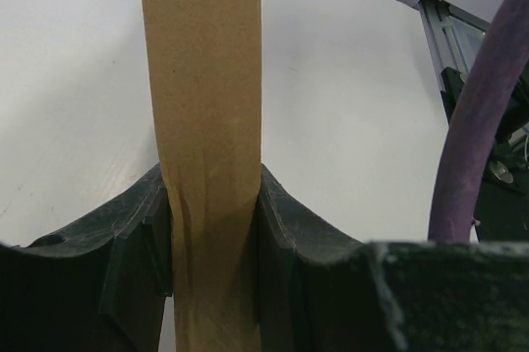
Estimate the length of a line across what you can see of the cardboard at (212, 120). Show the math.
True size ≈ 2.8 cm
Opposite edges: (156, 122), (260, 120)
Size in pixels = sqrt((260 - 156)^2 + (122 - 120)^2) = 104 px
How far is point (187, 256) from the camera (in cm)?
11.6
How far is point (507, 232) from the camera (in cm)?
38.2
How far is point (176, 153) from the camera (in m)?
0.107
